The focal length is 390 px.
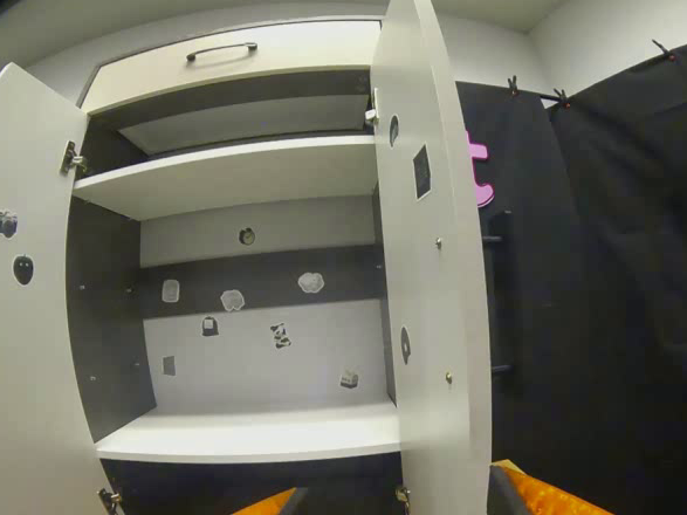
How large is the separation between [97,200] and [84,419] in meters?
0.399

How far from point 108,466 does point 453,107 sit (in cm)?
69.4

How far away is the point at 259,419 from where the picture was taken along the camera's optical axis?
60.5cm

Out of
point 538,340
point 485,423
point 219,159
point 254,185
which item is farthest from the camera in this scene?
point 538,340

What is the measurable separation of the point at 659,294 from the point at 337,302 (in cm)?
84.8

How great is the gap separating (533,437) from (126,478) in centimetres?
114.2

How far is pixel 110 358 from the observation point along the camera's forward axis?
55.7 centimetres

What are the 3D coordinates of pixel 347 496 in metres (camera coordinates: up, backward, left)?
(-0.514, -0.581, 0.005)

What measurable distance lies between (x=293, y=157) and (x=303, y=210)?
0.285 meters

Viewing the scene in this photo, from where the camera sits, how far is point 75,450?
36.4cm

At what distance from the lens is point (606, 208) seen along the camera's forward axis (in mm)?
920

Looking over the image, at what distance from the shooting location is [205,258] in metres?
0.773

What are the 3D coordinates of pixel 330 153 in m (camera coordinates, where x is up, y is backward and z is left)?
(0.169, -0.518, 0.021)

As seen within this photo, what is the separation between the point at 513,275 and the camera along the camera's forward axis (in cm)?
102.4

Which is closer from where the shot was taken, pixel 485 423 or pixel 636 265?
pixel 485 423

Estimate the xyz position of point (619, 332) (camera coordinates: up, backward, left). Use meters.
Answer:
(-0.213, -0.862, -0.808)

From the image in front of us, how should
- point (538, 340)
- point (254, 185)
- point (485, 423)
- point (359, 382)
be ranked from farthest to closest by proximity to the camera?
1. point (538, 340)
2. point (359, 382)
3. point (254, 185)
4. point (485, 423)

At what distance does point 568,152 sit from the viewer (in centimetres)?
105.5

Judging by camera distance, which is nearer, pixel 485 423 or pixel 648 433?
pixel 485 423

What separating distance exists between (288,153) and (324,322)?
42.2cm

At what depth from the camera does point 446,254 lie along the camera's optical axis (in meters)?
0.215

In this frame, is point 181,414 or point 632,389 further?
point 632,389

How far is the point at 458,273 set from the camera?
0.196 meters
